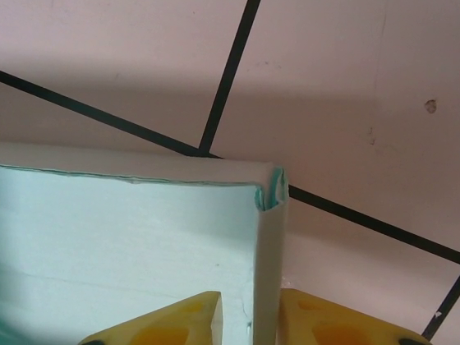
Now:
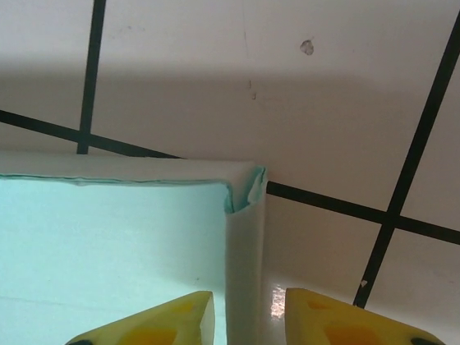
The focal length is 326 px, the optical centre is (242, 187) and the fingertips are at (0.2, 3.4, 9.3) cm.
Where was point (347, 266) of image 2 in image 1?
[425, 297]
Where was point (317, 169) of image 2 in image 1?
[415, 212]
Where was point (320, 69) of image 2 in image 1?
[439, 126]
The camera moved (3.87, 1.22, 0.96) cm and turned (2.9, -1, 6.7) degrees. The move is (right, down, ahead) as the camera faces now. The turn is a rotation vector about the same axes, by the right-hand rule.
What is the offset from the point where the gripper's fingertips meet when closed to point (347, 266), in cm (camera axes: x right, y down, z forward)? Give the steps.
In image 1: (425, 297)
Lens distortion: small
Without the rotation = (425, 297) rotated by (-2.9, 1, -6.7) degrees = (449, 294)
Disparity in x = 449 - 347 = 102 px
Pixels from centre = 449 - 242 = 207 px
Depth = (focal length * move right - pixels from centre * move ahead) / disparity = (326 * 3.87 - 207 * 0.96) / 102 = (1261.62 - 198.72) / 102 = 1062.9 / 102 = 10.4 cm
Right of the camera = (x - centre x) * depth / focal length = (347 - 242) * 10.4 / 326 = 3.3 cm
Down from the camera = (y - centre y) * depth / focal length = (266 - 187) * 10.4 / 326 = 2.5 cm
From the fingertips = (right, down, depth) - fingertips = (3.3, 2.5, 10.4) - (0.2, 3.4, 9.3) = (3.1, -0.9, 1.1) cm
Would closing now pinch that exact spot? maybe
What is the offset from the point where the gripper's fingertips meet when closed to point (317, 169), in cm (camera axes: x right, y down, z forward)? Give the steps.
In image 1: (415, 212)
Lens distortion: small
Without the rotation = (415, 212) rotated by (-2.9, 1, -6.7) degrees = (426, 208)
Disparity in x = 426 - 317 = 109 px
Pixels from centre = 426 - 242 = 184 px
Depth = (focal length * move right - pixels from centre * move ahead) / disparity = (326 * 3.87 - 184 * 0.96) / 109 = (1261.62 - 176.64) / 109 = 1084.98 / 109 = 10.0 cm
Right of the camera = (x - centre x) * depth / focal length = (317 - 242) * 10.0 / 326 = 2.3 cm
Down from the camera = (y - centre y) * depth / focal length = (169 - 187) * 10.0 / 326 = -0.6 cm
From the fingertips = (right, down, depth) - fingertips = (2.3, -0.6, 10.0) - (0.2, 3.4, 9.3) = (2.1, -4.0, 0.7) cm
Would closing now pinch that exact spot? no
